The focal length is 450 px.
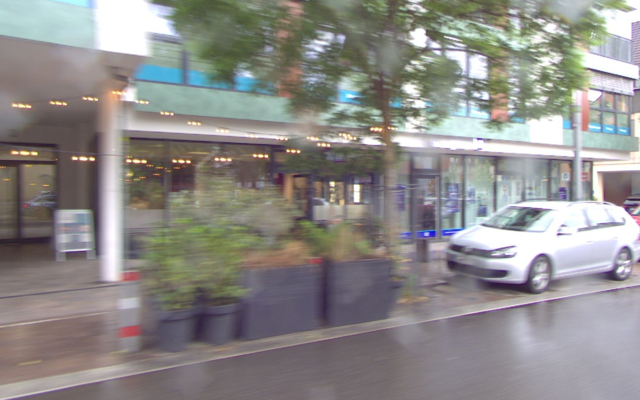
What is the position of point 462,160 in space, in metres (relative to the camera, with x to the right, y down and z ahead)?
(5.32, -1.39, 16.82)

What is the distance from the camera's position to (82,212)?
399 inches

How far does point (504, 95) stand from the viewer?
8.12 metres

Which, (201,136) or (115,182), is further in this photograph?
(201,136)

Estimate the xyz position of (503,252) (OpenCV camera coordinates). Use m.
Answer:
(3.03, 0.83, 7.48)

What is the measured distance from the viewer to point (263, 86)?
20.0 ft

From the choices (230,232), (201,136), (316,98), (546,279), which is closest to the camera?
(230,232)

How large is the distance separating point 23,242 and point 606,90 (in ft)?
70.5

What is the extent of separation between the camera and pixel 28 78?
7561mm

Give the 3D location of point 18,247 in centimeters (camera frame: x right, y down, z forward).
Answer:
(-724, 109, 1089)

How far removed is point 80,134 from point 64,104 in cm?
247

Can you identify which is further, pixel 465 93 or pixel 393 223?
pixel 465 93

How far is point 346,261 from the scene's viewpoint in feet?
18.5

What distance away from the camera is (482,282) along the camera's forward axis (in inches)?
309

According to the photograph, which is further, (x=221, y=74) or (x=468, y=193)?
(x=468, y=193)

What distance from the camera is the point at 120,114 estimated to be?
7638mm

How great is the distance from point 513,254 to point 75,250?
31.4 feet

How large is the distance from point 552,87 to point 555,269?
2.99 m

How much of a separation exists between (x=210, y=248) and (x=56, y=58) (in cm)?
376

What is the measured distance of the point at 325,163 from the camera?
927 centimetres

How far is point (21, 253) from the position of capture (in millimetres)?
10195

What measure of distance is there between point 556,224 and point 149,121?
816 centimetres

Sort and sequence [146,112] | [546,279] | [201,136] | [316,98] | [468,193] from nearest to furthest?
[316,98] < [546,279] < [146,112] < [201,136] < [468,193]
